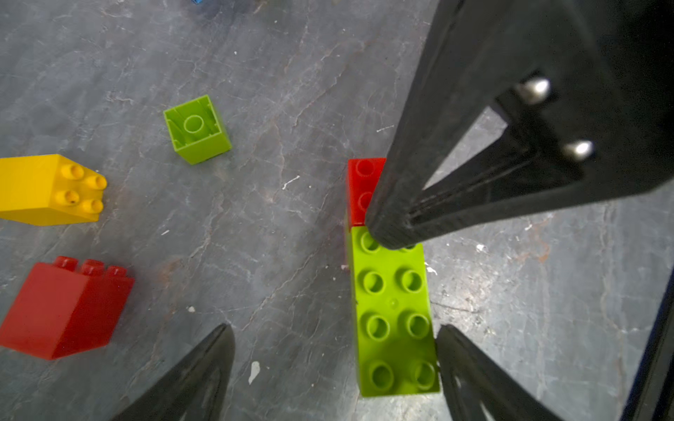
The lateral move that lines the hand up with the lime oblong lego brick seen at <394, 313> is 2.4 centimetres right.
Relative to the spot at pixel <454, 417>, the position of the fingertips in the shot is higher.
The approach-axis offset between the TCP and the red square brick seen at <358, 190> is 4.3 centimetres.
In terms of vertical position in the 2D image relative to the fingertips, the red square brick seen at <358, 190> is further up.
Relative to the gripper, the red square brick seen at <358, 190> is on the right.
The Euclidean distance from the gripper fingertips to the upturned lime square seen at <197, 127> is 16.0 centimetres.
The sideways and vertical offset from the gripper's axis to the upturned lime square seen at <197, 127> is 9.7 centimetres left and 6.3 centimetres up.
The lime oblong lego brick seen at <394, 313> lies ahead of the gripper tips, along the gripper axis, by 0.6 centimetres.
